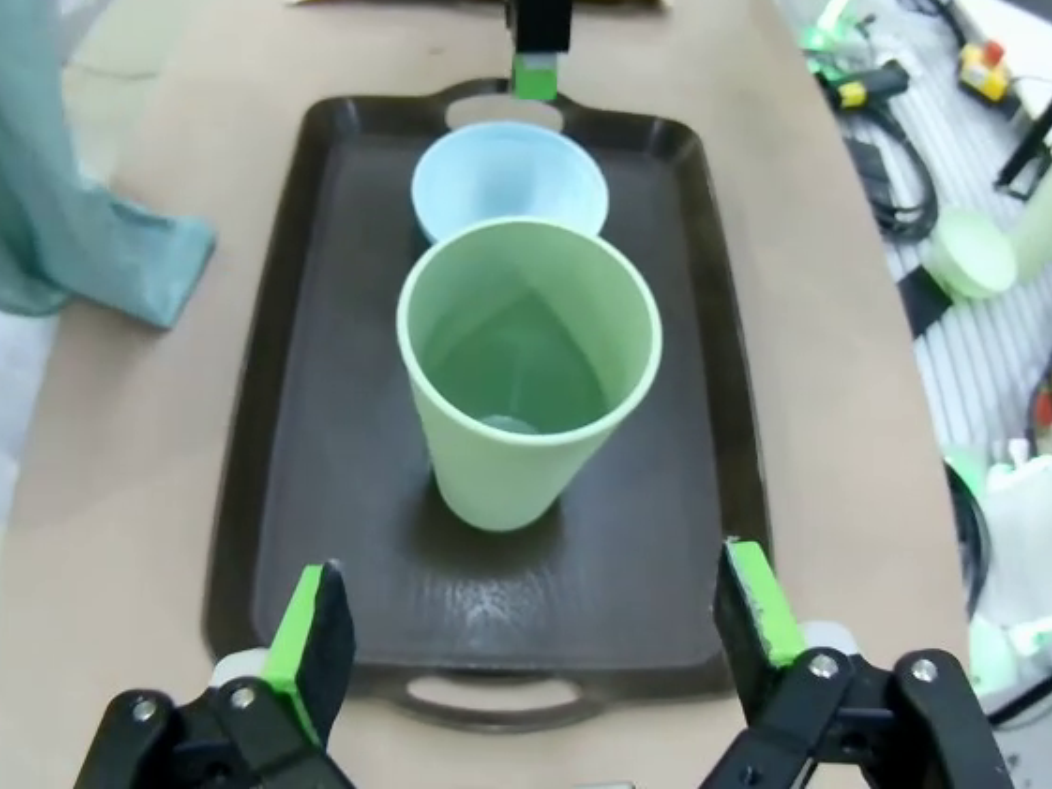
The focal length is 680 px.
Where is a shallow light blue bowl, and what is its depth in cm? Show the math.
Position in the image: (501, 169)
Edge pixels: (413, 184), (600, 176)
Span in the image = √((600 − 413)² + (184 − 176)²) = 187 px
Real span ≈ 11.2 cm
Depth = focal length × real span / span in the image = 680 × 11.2 / 187 = 40.7 cm
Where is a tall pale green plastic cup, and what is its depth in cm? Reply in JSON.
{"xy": [529, 325], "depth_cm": 29.4}
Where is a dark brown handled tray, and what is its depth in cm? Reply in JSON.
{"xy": [591, 596], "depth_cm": 33.3}
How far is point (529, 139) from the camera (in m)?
0.411
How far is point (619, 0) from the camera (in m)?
0.596
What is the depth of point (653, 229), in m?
0.451
